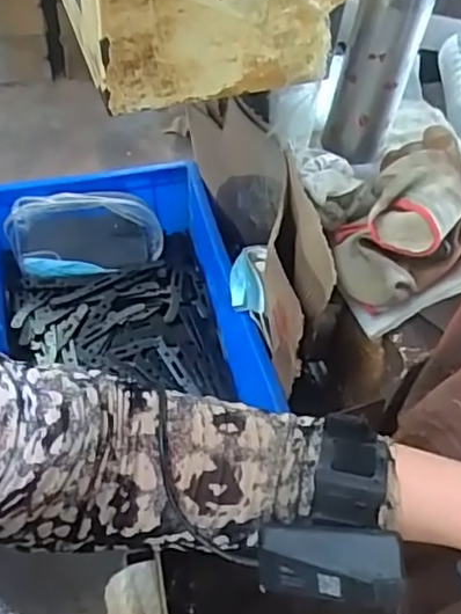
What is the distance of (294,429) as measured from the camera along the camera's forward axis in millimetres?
362

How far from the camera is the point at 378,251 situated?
605 millimetres

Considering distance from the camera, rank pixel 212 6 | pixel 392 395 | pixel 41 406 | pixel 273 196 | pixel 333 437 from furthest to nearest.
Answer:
pixel 273 196 > pixel 392 395 > pixel 212 6 > pixel 333 437 > pixel 41 406

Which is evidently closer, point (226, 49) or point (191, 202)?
point (226, 49)

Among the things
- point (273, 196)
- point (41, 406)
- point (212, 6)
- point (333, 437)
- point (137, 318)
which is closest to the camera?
point (41, 406)

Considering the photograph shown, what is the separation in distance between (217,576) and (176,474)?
1.277 ft

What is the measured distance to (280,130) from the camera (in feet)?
2.114

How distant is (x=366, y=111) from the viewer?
26.82 inches

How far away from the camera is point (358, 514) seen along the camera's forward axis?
34.6 centimetres

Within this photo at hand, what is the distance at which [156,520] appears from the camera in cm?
35.2

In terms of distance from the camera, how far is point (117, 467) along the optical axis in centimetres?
34.7

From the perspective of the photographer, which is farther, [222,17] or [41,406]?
[222,17]

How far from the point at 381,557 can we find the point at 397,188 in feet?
1.258

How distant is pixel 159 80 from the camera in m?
0.521

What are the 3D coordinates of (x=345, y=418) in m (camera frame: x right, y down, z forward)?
(0.063, 0.061, 0.366)

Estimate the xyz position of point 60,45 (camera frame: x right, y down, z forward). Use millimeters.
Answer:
(-568, -875, 2172)

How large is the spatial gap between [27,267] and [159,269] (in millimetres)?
176

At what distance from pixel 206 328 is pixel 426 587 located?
38.7 centimetres

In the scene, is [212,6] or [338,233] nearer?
[212,6]

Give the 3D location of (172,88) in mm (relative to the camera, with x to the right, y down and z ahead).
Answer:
(-48, -177, 531)

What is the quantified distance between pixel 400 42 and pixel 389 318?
0.259 m

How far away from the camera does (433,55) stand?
3.083 ft

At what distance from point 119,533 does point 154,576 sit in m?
0.250
